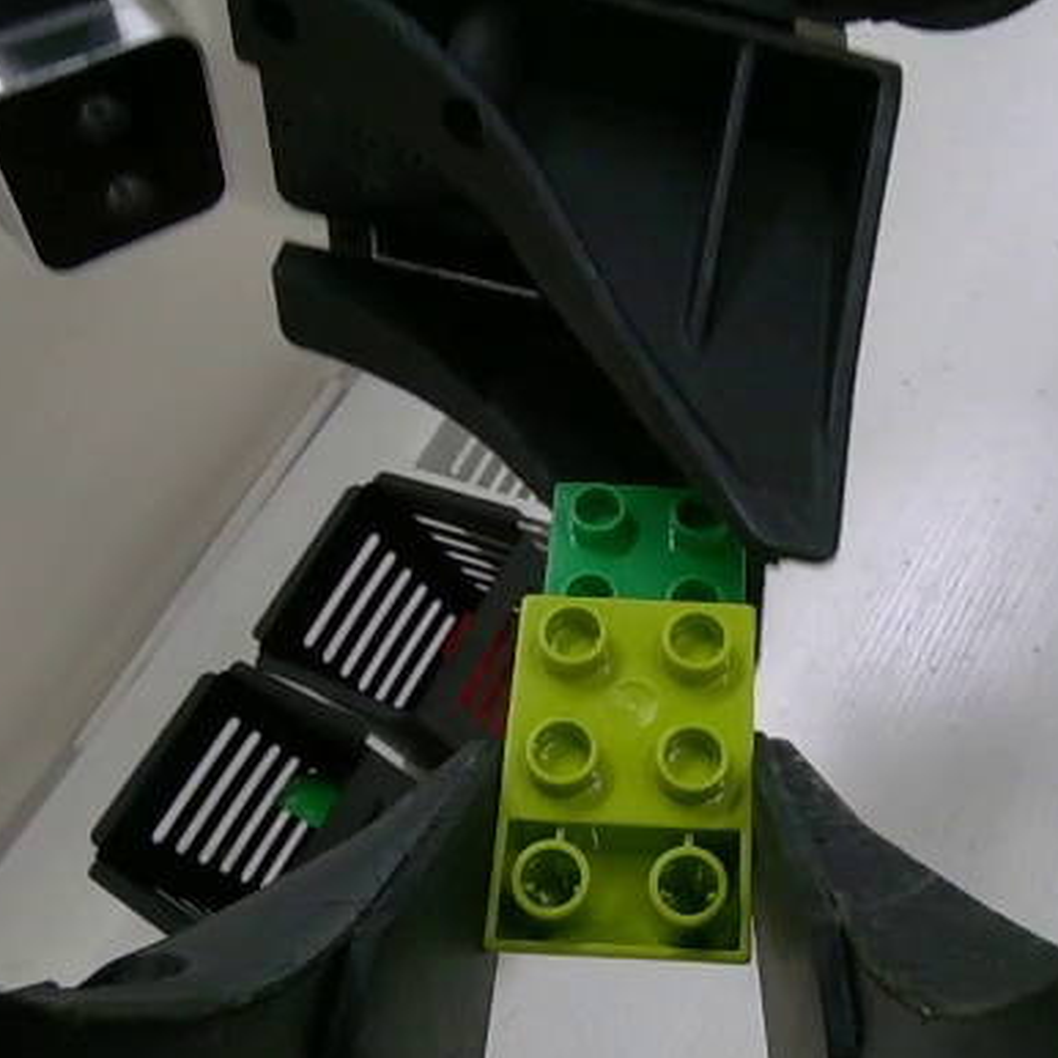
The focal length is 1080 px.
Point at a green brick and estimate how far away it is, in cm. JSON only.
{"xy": [631, 727], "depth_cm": 13.5}
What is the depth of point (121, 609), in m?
0.557
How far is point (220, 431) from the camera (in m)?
0.572
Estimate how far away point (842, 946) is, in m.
0.078
